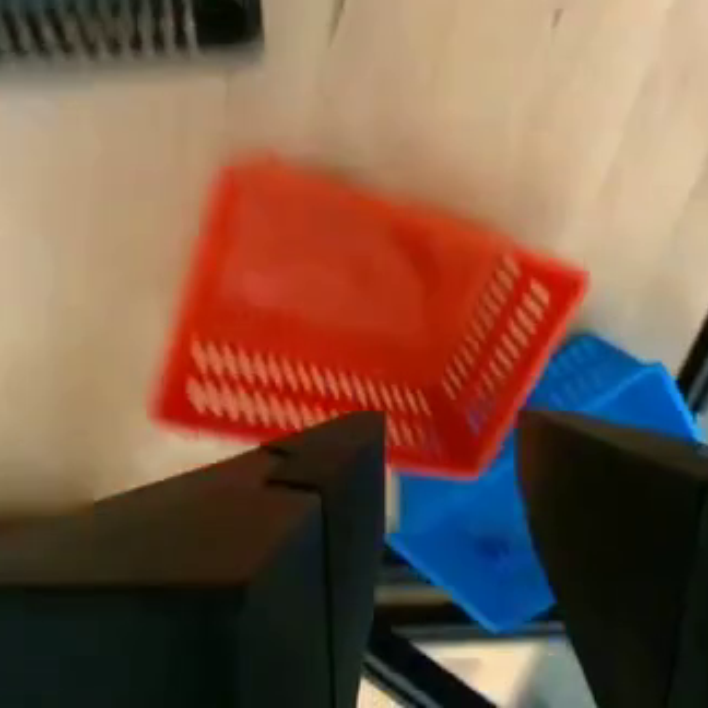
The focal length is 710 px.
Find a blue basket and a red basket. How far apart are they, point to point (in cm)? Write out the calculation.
Blue basket: pixel (464, 543), depth ≈ 38.8 cm
Red basket: pixel (370, 307), depth ≈ 33.9 cm
Gap in the image plane ≈ 13.8 cm
Depth gap = 38.8 - 33.9 = 4.9 cm
Straight-line distance = √(gap in the image plane² + depth gap²) = √(13.8² + 4.9²) = 14.6 cm
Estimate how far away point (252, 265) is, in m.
0.315
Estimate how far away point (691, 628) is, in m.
0.063
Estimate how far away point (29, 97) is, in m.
0.260
